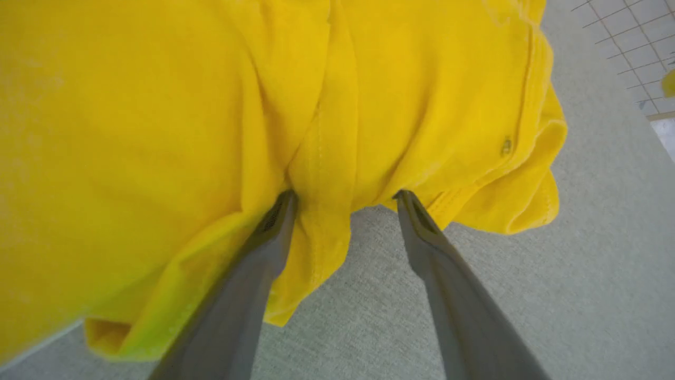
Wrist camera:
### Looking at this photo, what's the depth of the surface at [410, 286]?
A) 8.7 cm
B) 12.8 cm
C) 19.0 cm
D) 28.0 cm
B

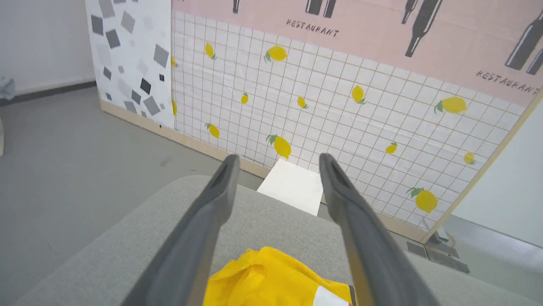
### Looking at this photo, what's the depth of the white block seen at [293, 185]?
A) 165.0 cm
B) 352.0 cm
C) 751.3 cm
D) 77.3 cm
D

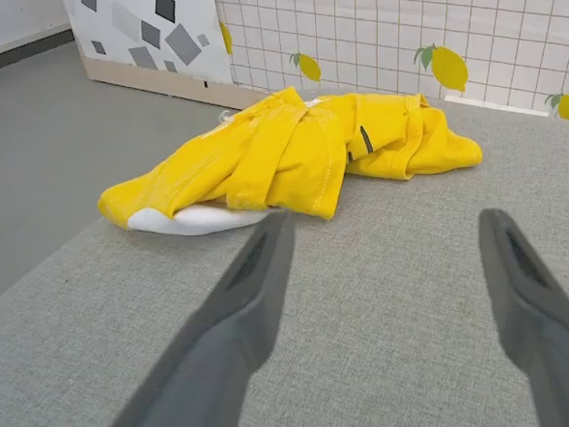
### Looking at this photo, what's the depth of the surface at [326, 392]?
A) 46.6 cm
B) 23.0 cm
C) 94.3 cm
B

